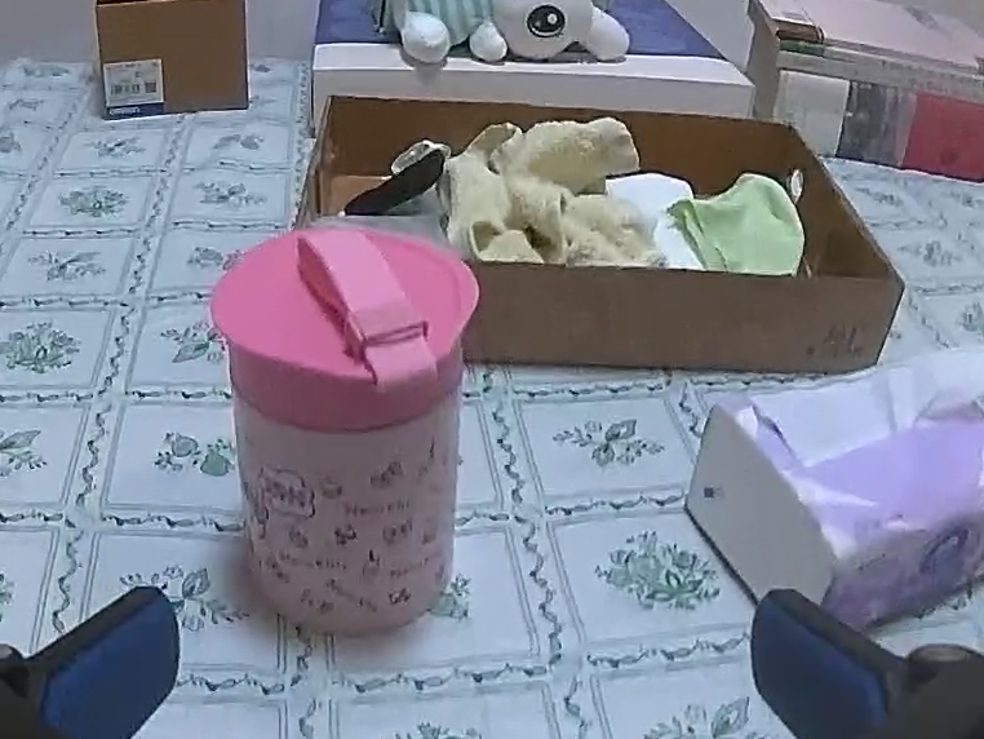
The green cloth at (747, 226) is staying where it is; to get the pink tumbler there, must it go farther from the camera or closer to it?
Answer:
Farther
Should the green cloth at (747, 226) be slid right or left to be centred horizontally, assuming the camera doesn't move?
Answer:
Left
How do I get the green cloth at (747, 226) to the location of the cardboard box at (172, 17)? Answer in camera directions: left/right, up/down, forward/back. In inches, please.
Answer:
Left by 16.0 inches, up by 7.5 inches, forward by 5.3 inches
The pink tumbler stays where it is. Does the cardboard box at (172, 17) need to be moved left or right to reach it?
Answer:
Right
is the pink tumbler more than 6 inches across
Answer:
No
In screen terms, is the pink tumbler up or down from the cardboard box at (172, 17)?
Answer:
Down
